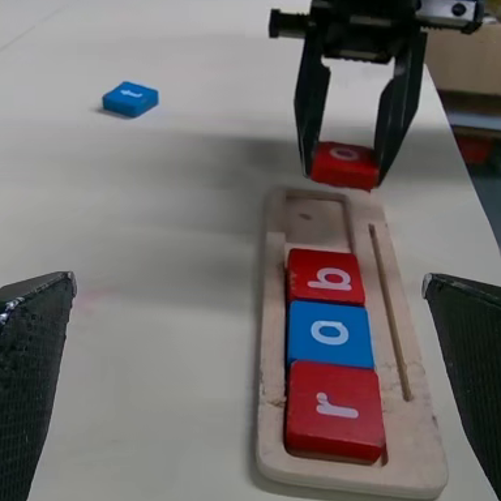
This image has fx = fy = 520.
Would someone who claims the blue block at pixel (326, 333) lies right of the image centre be mistaken? no
Cropping away the half of the image with the red block at pixel (335, 414), which half would be kept, left or right? left
